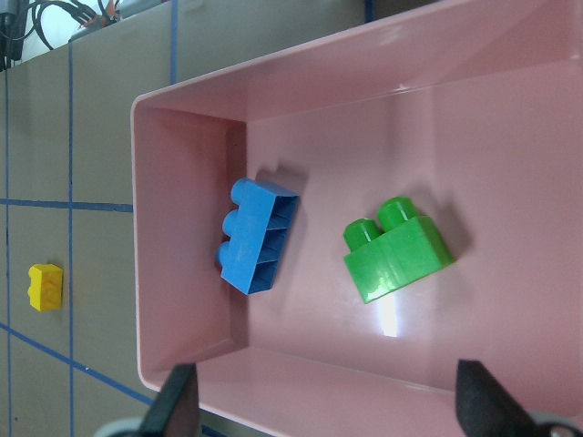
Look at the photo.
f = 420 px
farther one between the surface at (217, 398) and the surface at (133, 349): The surface at (133, 349).
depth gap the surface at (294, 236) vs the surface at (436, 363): 7 cm.
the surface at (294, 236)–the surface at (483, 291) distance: 16 cm.
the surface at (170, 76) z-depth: 49 cm.
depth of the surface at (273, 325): 40 cm.
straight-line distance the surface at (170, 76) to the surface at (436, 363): 41 cm.
